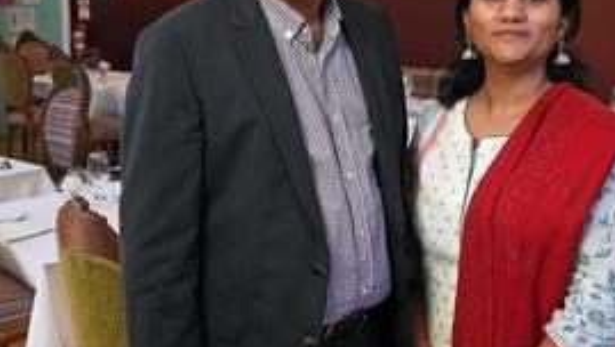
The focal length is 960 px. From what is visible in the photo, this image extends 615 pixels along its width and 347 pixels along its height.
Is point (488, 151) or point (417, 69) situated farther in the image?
point (417, 69)

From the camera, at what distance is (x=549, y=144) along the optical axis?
1639 millimetres

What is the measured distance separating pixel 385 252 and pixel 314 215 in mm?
213

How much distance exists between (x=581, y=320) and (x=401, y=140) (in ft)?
1.34

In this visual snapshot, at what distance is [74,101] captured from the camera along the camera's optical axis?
15.5 ft

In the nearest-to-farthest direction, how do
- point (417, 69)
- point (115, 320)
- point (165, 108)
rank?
point (165, 108) < point (115, 320) < point (417, 69)

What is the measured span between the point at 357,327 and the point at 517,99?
19.1 inches

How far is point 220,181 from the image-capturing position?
153 centimetres

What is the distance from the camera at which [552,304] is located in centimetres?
168

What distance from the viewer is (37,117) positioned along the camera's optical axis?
7.22 metres

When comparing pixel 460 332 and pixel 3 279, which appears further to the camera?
pixel 3 279

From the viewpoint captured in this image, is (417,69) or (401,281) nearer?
(401,281)

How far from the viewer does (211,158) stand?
1.51 meters

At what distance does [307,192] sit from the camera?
60.4 inches

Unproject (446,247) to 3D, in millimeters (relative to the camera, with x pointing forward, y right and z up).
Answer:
(1756, 237, -127)

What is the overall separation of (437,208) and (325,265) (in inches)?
11.8

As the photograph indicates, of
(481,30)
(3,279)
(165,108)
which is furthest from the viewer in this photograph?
(3,279)

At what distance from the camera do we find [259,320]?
1562mm

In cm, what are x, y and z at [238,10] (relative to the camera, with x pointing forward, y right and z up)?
(156, -11, 27)

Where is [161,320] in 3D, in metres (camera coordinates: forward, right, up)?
(1.52, -0.23, -0.23)

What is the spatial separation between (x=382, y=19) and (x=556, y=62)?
1.02 feet

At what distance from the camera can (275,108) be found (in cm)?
153

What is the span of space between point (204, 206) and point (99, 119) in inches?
218
